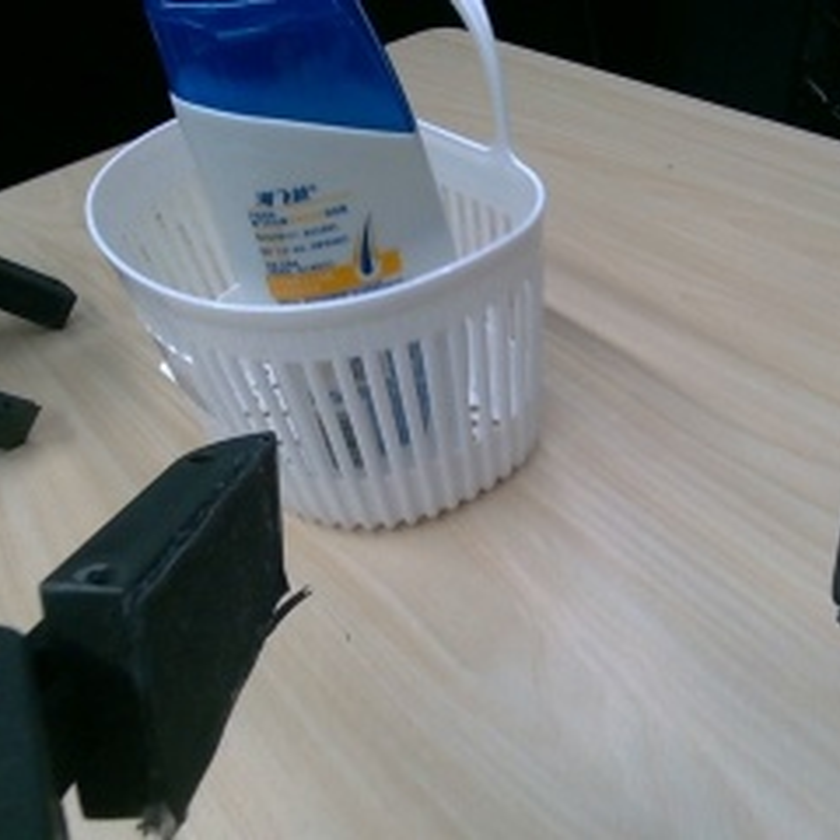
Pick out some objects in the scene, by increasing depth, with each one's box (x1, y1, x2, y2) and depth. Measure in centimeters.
1. blue and white bottle: [144, 0, 455, 304], 17.8 cm
2. white plastic basket: [88, 0, 546, 528], 22.3 cm

